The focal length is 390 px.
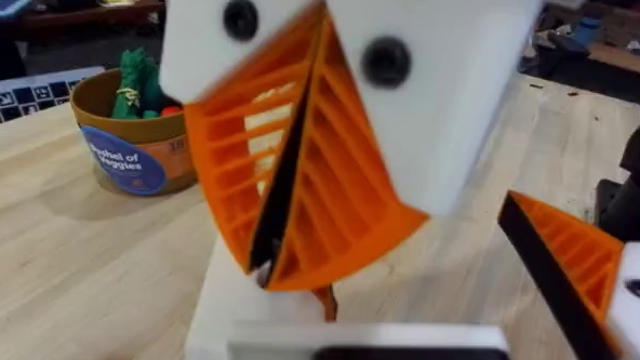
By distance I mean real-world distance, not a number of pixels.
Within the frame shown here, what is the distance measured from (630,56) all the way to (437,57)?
1900 mm

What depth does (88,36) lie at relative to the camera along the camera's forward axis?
3.404m

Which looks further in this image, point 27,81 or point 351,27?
point 27,81

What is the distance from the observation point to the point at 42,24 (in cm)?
120.3

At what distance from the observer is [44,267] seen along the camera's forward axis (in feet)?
1.118

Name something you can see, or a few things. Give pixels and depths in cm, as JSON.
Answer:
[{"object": "white plate", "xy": [232, 303], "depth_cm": 11.5}, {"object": "bucket", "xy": [131, 137], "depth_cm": 37.1}]

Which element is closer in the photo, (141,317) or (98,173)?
(141,317)

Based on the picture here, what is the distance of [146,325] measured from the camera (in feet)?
1.001

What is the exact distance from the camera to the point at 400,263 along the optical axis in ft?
1.254

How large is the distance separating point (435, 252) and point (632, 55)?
1.662 meters

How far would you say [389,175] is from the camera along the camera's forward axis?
104mm

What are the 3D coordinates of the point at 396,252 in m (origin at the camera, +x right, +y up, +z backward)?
(0.077, -0.073, -0.394)

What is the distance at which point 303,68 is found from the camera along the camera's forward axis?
118 mm

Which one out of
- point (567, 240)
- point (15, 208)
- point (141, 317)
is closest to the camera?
point (567, 240)

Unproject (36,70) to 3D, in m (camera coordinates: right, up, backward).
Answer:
(-1.977, 0.760, -2.756)

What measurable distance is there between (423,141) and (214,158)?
0.074m

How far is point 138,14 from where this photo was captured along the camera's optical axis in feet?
4.685

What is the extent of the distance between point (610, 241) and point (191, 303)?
29.0 cm
